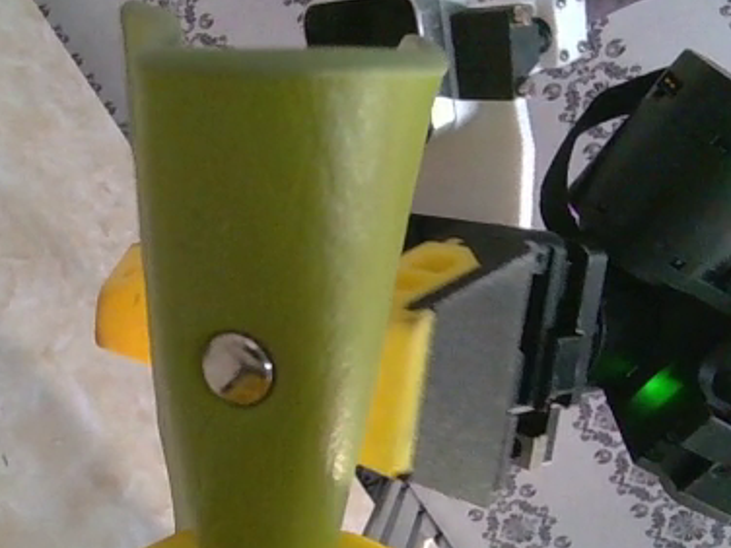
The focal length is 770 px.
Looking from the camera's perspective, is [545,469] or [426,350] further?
[545,469]

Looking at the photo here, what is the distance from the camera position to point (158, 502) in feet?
1.473

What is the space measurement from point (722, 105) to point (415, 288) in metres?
0.134

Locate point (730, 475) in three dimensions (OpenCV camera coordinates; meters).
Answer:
(0.122, 0.069, 0.275)

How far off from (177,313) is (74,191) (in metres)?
0.544

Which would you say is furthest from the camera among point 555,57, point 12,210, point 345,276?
point 12,210

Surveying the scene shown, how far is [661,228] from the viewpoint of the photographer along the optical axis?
25.0 centimetres

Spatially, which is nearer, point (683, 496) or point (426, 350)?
point (426, 350)

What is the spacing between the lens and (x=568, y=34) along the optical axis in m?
0.218

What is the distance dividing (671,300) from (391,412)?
17.1cm

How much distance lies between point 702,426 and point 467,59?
14.9 centimetres

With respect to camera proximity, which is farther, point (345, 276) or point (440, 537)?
point (440, 537)

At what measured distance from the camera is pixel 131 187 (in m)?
0.631

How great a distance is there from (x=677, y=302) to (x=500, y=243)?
0.131 m

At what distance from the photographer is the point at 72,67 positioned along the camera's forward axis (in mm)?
657

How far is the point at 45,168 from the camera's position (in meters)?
0.539

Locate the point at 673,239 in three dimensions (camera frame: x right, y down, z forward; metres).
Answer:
(0.094, -0.010, 0.250)

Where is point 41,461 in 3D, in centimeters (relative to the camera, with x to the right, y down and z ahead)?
(-17.4, 10.1, 38.9)

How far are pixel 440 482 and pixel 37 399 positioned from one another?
0.321m

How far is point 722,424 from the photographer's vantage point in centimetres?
26.7

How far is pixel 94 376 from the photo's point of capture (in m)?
0.463

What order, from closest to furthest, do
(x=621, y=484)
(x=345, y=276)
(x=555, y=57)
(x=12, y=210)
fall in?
(x=345, y=276)
(x=555, y=57)
(x=12, y=210)
(x=621, y=484)

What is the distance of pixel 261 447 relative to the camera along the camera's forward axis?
57 mm
